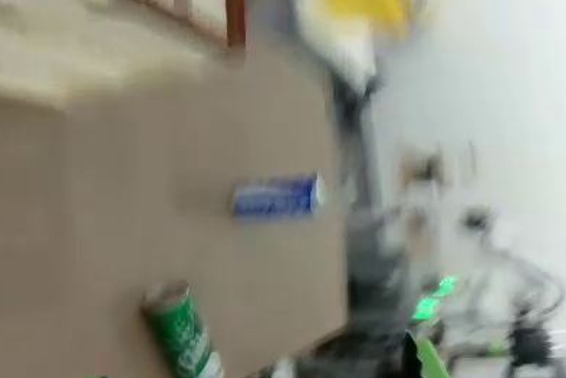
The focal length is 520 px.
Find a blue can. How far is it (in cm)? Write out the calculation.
Position in the image: (276, 199)
Opposite edges: (233, 202), (322, 194)
Size in the image = sqrt((322 - 233)**2 + (202 - 194)**2) = 89 px
Real size ~ 13.1 cm
Depth = focal length * real size / size in the image = 520 * 13.1 / 89 = 76.5 cm
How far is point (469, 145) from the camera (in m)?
3.565
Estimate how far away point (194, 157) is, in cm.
67.9
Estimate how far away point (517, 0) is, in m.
3.208
